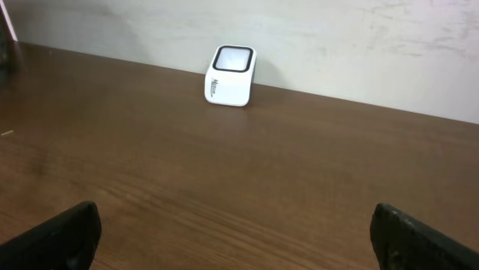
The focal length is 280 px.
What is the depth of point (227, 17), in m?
0.62
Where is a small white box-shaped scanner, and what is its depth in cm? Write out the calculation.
Pixel: (230, 73)
Opposite edges: (208, 71), (251, 78)
Size in pixels = √((251 − 208)² + (78 − 71)²) = 44 px
Real size ≈ 8.8 cm
Distance = focal length × real size / size in pixels = 280 × 8.8 / 44 = 56.0 cm
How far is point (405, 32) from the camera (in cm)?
50.6
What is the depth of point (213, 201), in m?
0.33
